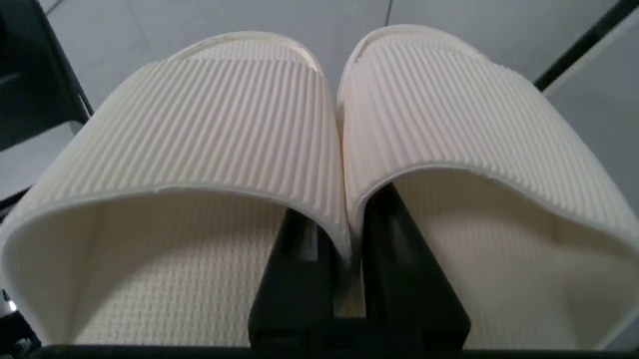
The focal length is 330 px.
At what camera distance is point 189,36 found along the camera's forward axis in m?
0.810

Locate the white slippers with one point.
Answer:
(339, 150)
